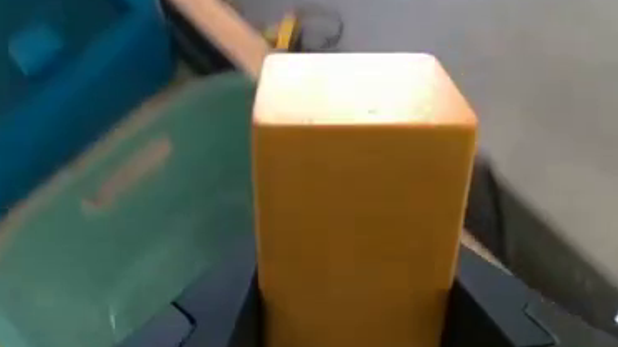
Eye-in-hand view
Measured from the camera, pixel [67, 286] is 9.5 inches away.
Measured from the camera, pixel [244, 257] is 3.7 inches away.
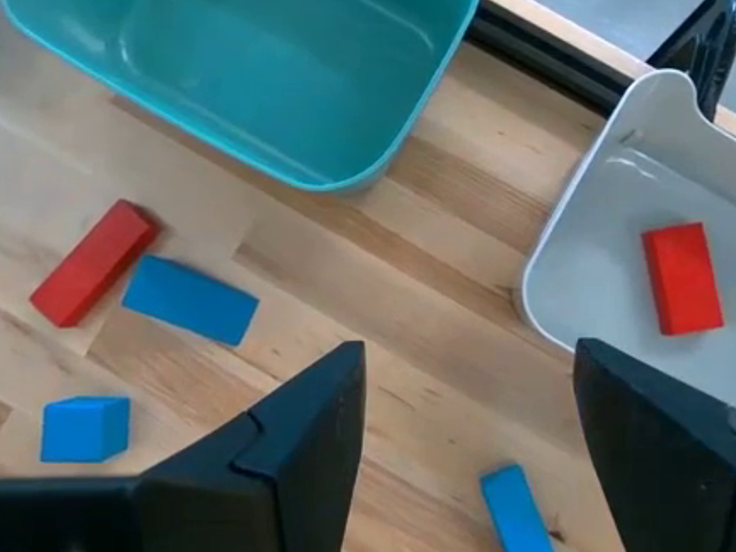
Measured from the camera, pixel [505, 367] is 12.6 inches away.
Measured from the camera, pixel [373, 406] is 12.7 inches away.
